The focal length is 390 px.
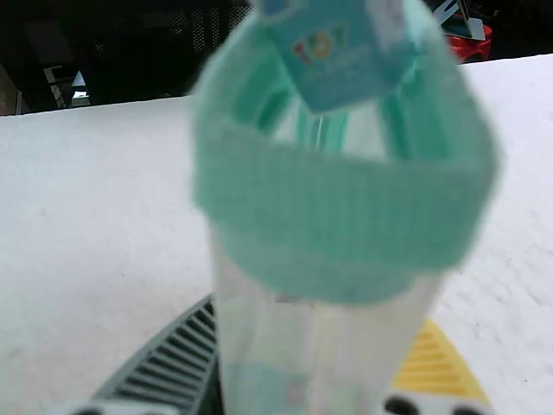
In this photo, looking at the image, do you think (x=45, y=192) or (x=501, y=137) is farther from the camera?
(x=501, y=137)

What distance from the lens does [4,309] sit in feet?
0.855

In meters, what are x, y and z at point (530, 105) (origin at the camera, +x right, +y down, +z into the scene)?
(0.308, -0.125, 0.474)

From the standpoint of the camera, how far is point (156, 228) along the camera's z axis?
1.037ft

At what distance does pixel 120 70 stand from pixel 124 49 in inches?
1.43

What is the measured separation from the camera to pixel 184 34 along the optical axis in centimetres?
54.9

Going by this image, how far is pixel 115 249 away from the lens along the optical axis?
0.984 ft

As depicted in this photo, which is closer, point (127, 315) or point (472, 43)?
point (127, 315)

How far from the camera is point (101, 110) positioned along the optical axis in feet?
1.439

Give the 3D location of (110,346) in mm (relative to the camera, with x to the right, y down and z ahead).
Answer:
(-105, 86, 246)

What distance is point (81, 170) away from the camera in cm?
36.4

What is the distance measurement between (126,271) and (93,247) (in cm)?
3.7

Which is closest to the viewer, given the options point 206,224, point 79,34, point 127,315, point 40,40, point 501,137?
point 127,315

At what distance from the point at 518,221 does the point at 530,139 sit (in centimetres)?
14.1

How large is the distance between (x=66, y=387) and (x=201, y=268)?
10.9 cm

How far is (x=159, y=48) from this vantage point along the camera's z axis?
0.560 m

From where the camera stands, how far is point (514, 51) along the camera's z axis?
63.37 inches
